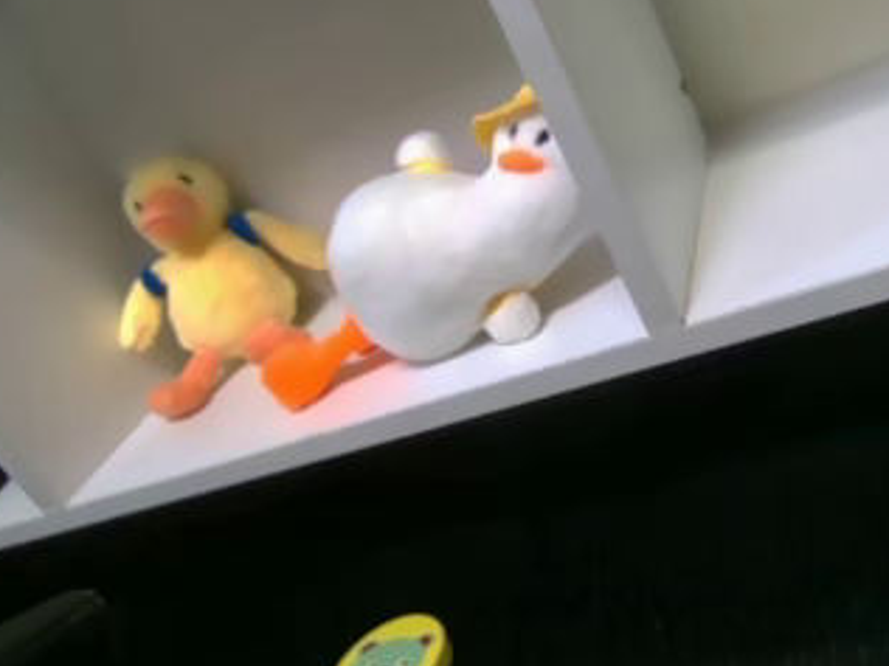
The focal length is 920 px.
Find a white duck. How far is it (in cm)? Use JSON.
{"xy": [448, 240], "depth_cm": 34.7}
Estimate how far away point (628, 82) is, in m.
0.35
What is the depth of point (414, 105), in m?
0.47
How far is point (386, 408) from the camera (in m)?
0.37
